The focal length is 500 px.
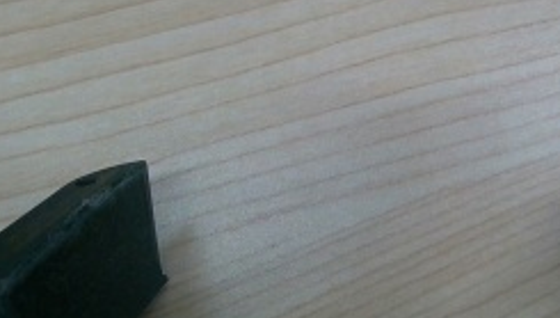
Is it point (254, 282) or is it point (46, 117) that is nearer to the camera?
point (254, 282)

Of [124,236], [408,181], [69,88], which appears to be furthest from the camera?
[69,88]

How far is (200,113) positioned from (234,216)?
0.027 m

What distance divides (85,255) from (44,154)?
5.4cm

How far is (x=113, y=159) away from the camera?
0.115m

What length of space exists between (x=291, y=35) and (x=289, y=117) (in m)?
0.024

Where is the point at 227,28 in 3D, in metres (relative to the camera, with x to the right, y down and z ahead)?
(-0.013, -0.033, 0.128)

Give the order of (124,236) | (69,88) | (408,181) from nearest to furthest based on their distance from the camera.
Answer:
1. (124,236)
2. (408,181)
3. (69,88)

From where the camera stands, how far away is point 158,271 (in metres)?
0.099

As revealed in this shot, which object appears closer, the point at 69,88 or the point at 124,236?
the point at 124,236

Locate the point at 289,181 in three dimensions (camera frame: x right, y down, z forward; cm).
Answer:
(0.2, 0.5, 10.8)

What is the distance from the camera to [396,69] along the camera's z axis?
0.117 metres

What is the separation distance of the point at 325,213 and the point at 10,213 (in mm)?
66

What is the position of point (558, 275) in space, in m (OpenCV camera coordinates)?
(0.056, 0.023, 0.092)

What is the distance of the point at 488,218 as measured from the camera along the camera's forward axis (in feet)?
0.324

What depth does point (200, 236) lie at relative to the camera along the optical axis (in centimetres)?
10.5

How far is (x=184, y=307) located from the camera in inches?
3.90

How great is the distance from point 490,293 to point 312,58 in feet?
0.221

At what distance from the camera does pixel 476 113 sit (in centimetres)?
11.0

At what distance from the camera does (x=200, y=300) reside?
0.325ft

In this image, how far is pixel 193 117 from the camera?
0.118m
